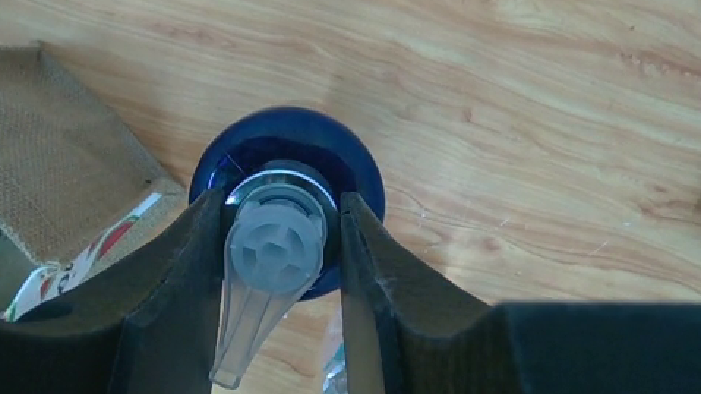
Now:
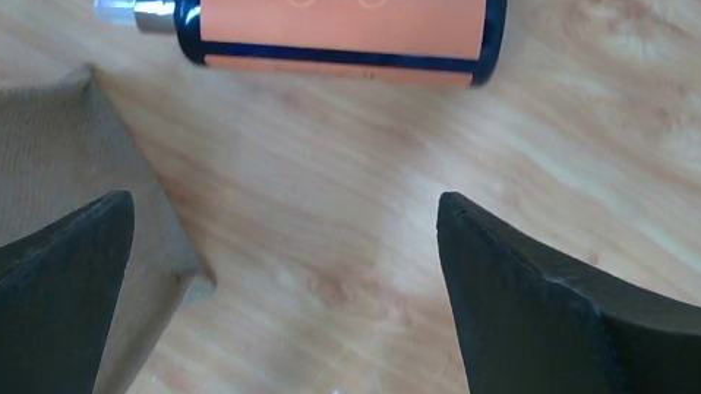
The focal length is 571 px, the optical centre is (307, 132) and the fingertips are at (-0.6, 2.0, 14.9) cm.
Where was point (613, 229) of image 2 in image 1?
[477, 85]
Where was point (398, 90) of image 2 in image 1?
[286, 11]
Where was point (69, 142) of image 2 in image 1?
[27, 89]
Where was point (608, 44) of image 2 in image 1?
out of view
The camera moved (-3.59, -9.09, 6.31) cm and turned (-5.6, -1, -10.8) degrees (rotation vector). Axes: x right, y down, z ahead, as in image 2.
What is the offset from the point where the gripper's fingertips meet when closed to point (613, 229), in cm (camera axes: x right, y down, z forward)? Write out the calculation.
In image 1: (477, 85)
Lens distortion: small
Corrected for the turn = (477, 85) rotated by (5.6, 1, 10.8) degrees = (501, 62)
Parallax in y = 62 - 229 = -167 px
Pixels from centre = 62 - 132 = -70 px
Depth = (focal length × move down - pixels from centre × move ahead) / parallax = (571 × (-9.09) - (-70) × 6.31) / (-167) = (-5190.39 - (-441.7)) / (-167) = -4748.69 / (-167) = 28.4 cm
Right of the camera ≈ 15.4 cm
Down from the camera ≈ 4.9 cm
Offset = (right, down, depth) - fingertips = (15.4, 4.9, 28.4) - (-0.6, 2.0, 14.9) = (16.0, 2.9, 13.5) cm
Would the fingertips close on that exact spot? no
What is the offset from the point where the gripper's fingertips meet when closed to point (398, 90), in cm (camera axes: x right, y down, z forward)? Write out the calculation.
In image 1: (286, 11)
Lens distortion: small
Corrected for the turn = (286, 11) rotated by (5.6, 1, 10.8) degrees = (324, -49)
Parallax in y = -49 - 90 = -139 px
Pixels from centre = -49 - 132 = -181 px
Depth = (focal length × move down - pixels from centre × move ahead) / parallax = (571 × (-9.09) - (-181) × 6.31) / (-139) = (-5190.39 - (-1142.11)) / (-139) = -4048.28 / (-139) = 29.1 cm
Right of the camera = (x - centre x) × depth / focal length = (398 - 307) × 29.1 / 571 = 4.6 cm
Down from the camera = (y - centre y) × depth / focal length = (90 - 132) × 29.1 / 571 = -2.1 cm
Offset = (right, down, depth) - fingertips = (4.6, -2.1, 29.1) - (-0.6, 2.0, 14.9) = (5.2, -4.1, 14.2) cm
Would the fingertips close on that exact spot? no
